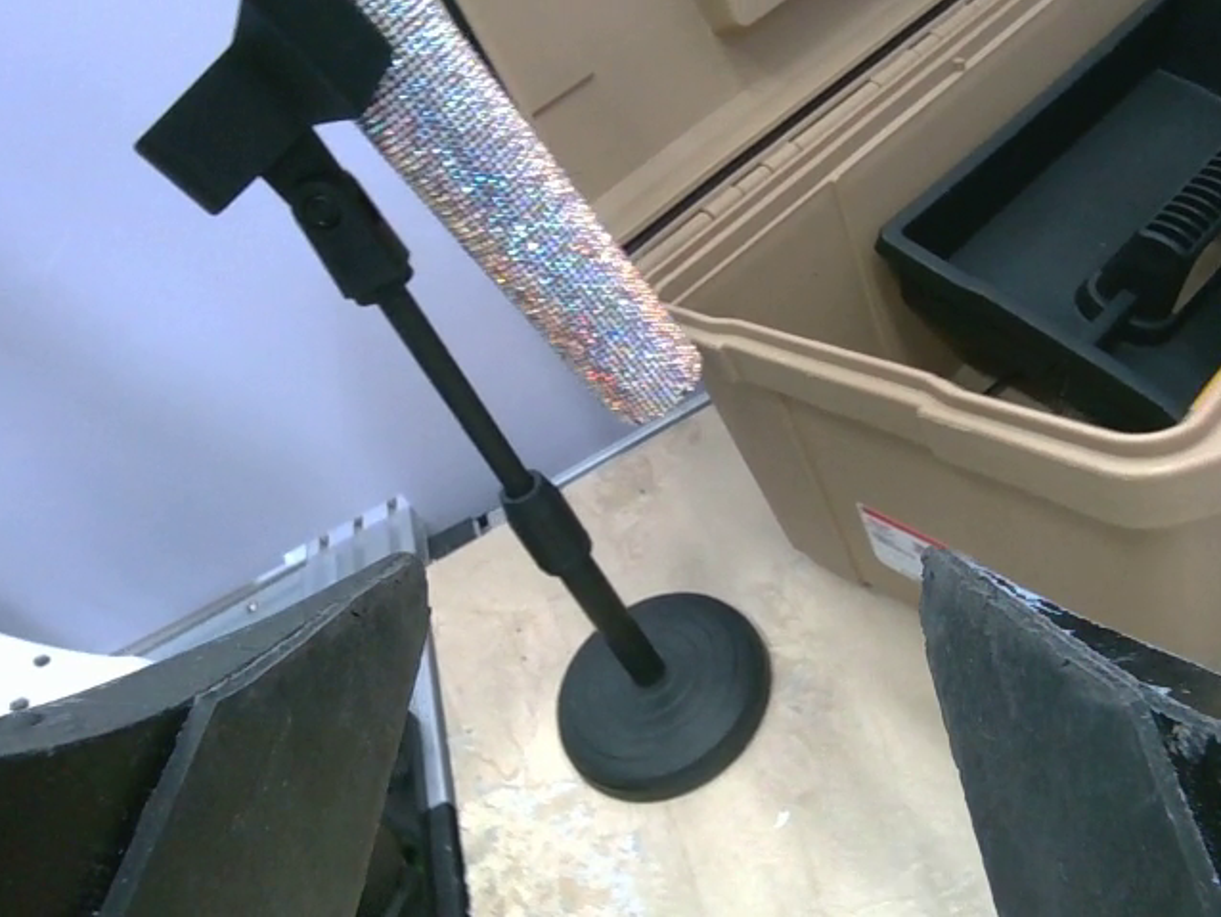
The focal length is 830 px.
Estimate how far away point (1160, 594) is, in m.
0.236
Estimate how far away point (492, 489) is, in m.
0.636
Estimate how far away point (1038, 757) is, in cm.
10.1
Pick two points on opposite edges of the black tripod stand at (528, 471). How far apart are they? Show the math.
Actual size ≈ 31.6 cm
Opposite edges: (229, 49), (732, 760)
Apparent size = √((732 - 229)² + (760 - 49)²) = 871 px
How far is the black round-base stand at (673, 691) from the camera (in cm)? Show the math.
Actual size ≈ 10.6 cm
Opposite edges: (573, 765), (755, 632)
Apparent size = √((755 - 573)² + (765 - 632)²) = 225 px
Depth = focal length · actual size / apparent size = 830 · 10.6 / 225 = 39.1 cm
